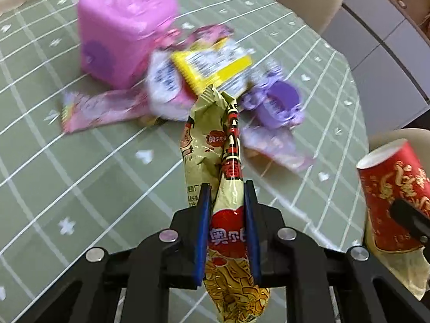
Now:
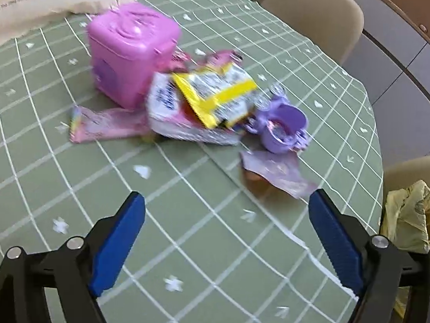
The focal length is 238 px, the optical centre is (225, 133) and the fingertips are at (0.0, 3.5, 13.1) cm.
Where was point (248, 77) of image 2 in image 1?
[242, 52]
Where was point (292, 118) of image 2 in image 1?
[286, 94]
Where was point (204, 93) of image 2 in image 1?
[204, 71]
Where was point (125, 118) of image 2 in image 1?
[120, 100]
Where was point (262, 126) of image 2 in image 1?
[259, 103]
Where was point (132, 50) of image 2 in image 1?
[131, 28]
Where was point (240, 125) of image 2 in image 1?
[238, 102]
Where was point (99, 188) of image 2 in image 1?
[102, 179]
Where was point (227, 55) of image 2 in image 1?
[219, 29]
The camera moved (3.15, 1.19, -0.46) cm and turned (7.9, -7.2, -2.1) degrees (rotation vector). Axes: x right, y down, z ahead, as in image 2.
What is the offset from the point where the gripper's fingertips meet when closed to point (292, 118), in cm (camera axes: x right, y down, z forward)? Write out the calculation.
Match in image 1: (286, 94)
Lens distortion: small
Corrected for the turn = (286, 94) rotated by (-7.9, 7.2, 2.1) degrees = (319, 129)
Parallax in x = 319 - 292 = 27 px
Pixels from centre = 319 - 225 = 94 px
Depth = (focal length * move right - pixels from centre * move ahead) / parallax = (238 * 3.15 - 94 * (-0.46)) / 27 = (749.7 - (-43.24)) / 27 = 792.94 / 27 = 29.4 cm
Right of the camera ≈ 8.5 cm
Down from the camera ≈ -1.9 cm
Offset = (right, down, depth) - fingertips = (8.5, -1.9, 29.4) - (0.0, 3.5, 13.1) = (8.5, -5.4, 16.3) cm
Is that point where the fingertips would close? no
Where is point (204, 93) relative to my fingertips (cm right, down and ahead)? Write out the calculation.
Match in image 1: (204, 71)
Lens distortion: small
Corrected for the turn = (204, 71) rotated by (-7.9, 7.2, 2.1) degrees = (236, 105)
Parallax in x = 236 - 204 = 32 px
Pixels from centre = 236 - 225 = 11 px
Depth = (focal length * move right - pixels from centre * move ahead) / parallax = (238 * 3.15 - 11 * (-0.46)) / 32 = (749.7 - (-5.06)) / 32 = 754.76 / 32 = 23.6 cm
Right of the camera = (x - centre x) * depth / focal length = (204 - 225) * 23.6 / 238 = -2.1 cm
Down from the camera = (y - centre y) * depth / focal length = (93 - 133) * 23.6 / 238 = -4.0 cm
Offset = (right, down, depth) - fingertips = (-2.1, -4.0, 23.6) - (0.0, 3.5, 13.1) = (-2.1, -7.5, 10.5) cm
Is that point where the fingertips would close? no
